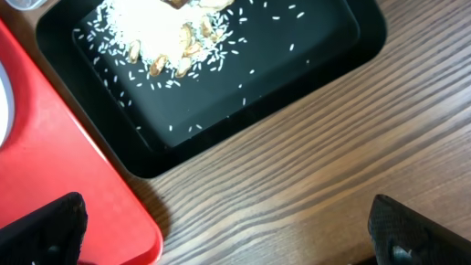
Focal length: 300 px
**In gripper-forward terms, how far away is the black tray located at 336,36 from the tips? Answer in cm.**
~19.6cm

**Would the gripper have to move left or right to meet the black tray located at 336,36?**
right

